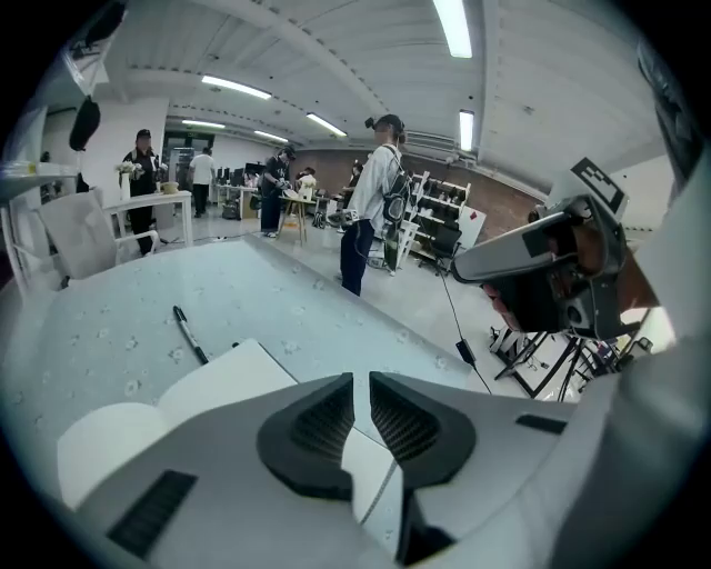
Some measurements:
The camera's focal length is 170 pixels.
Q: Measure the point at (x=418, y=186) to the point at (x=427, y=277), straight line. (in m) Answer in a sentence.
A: It comes to 2.26m.
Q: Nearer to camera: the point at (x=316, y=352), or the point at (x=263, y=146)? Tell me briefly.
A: The point at (x=316, y=352), by the look of it.
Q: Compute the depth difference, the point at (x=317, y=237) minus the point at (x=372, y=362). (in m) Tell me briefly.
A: Roughly 3.16m farther from the camera.
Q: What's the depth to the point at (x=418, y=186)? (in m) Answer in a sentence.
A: It's roughly 3.47m from the lens.
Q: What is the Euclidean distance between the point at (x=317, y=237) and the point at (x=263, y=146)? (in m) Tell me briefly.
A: Just about 3.84m.
